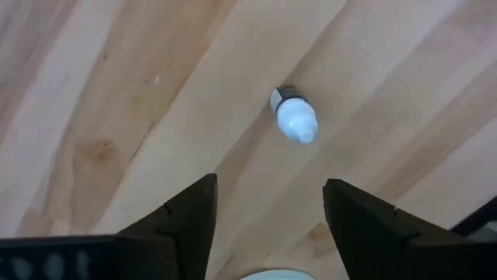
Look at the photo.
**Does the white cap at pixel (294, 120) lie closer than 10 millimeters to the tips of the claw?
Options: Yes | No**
No

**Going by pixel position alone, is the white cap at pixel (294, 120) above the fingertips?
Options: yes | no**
yes

